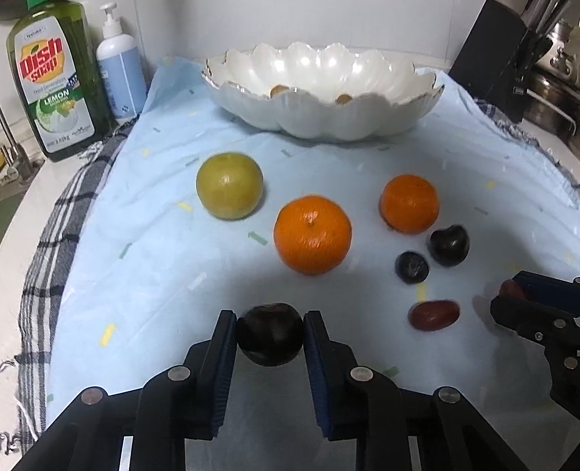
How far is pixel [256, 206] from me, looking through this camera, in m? Around 0.219 metres.
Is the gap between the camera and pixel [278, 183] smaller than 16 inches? Yes.
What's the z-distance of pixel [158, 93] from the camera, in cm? Around 35.5 centimetres.
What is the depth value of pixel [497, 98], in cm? Around 39.3 centimetres.
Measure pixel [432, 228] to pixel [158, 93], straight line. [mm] Around 384 millimetres.
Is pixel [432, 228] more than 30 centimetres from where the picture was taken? No.
